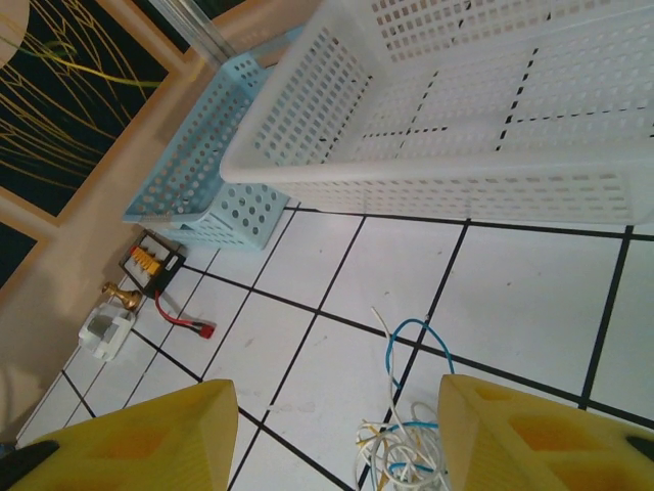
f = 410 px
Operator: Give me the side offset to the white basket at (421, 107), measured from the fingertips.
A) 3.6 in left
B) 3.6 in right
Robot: B
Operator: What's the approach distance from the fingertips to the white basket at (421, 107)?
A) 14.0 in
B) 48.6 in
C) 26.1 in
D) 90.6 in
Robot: A
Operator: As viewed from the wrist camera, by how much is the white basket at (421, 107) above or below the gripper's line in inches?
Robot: 0.8 in up.
